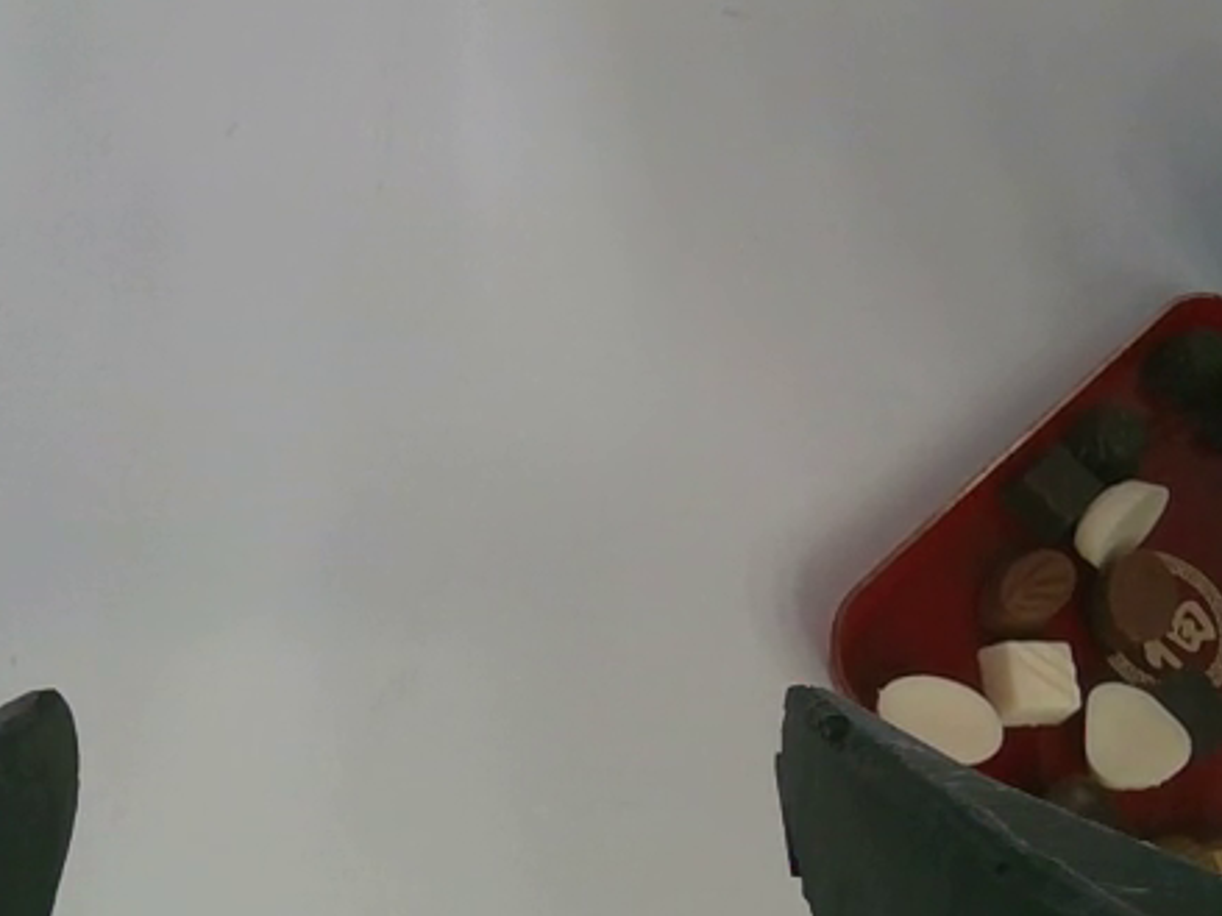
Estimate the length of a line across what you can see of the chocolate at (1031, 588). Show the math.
Real span ≈ 3.8 cm
Endpoints: (988, 632), (1065, 555)
Span in the image = √((1065 − 988)² + (632 − 555)²) = 109 px
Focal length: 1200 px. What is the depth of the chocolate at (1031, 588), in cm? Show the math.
Distance = focal length × real span ÷ span in the image = 1200 × 3.8 ÷ 109 = 41.8 cm
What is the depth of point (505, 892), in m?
0.368
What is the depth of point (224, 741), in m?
0.374
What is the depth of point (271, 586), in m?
0.393
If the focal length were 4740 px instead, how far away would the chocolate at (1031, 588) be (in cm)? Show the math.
Distance = focal length × real span ÷ span in the image = 4740 × 3.8 ÷ 109 = 165.2 cm
